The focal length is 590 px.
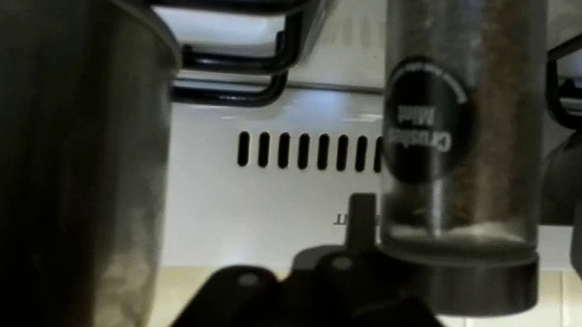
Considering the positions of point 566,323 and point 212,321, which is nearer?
point 212,321

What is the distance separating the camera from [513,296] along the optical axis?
131mm

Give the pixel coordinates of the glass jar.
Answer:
(504, 110)

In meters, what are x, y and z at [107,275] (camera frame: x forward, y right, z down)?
(0.121, -0.035, 0.022)

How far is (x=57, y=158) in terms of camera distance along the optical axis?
106mm

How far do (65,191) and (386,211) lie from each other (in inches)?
2.89

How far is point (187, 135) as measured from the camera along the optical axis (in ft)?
1.057

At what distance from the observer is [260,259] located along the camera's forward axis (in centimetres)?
34.3

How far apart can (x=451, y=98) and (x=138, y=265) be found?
0.258ft

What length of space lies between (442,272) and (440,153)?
0.027 metres

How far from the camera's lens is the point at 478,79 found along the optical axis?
0.431 feet

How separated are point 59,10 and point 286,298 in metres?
0.066

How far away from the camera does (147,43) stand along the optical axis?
12.6 cm

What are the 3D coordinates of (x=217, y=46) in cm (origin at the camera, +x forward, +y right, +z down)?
(26.0, -3.1, -5.0)

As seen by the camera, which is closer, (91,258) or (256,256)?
(91,258)

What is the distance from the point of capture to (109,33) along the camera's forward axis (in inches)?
4.43

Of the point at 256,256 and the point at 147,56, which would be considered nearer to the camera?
the point at 147,56

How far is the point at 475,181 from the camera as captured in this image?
0.131 meters
